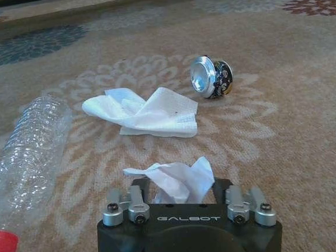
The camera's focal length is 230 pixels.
<question>Could you estimate how far the flat white paper at (150, 112) is from the camera (mm)? Just the number.</question>
<answer>327</answer>
<question>Compute the norm of the vector from the crushed silvery can at (211, 77) to the flat white paper at (150, 112). [mm] Just the number.</question>
<answer>107</answer>
<question>At what distance from the camera does the crushed silvery can at (211, 77) appear (mm)? Just the number.</question>
<answer>344</answer>
<question>Depth-wise, the spot at (185, 145) or the spot at (118, 80): which comes first?</question>
<answer>spot at (185, 145)</answer>
<question>Measure the spot at (153, 113) to the spot at (121, 104), straight line. [mm] Just the number.</question>
<answer>60</answer>
<question>Is the spot at (153, 113) further back in the scene than the spot at (4, 60)?</question>
<answer>No.</answer>
<question>From where this photo was taken, how far away is the spot at (121, 104) (mm)? Just the number.</question>
<answer>356</answer>
<question>For this image, determine the depth of the spot at (315, 95). [mm] Just the number.</question>
<answer>348</answer>
